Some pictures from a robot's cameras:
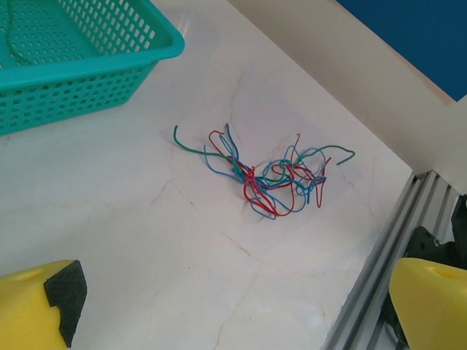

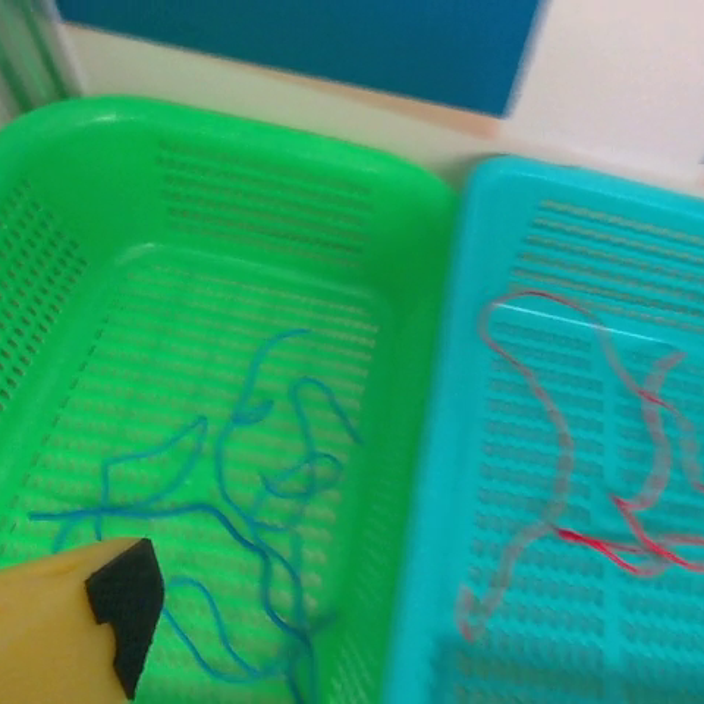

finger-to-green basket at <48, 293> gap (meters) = 0.33
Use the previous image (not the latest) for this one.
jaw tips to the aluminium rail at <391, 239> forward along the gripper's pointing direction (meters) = 0.29
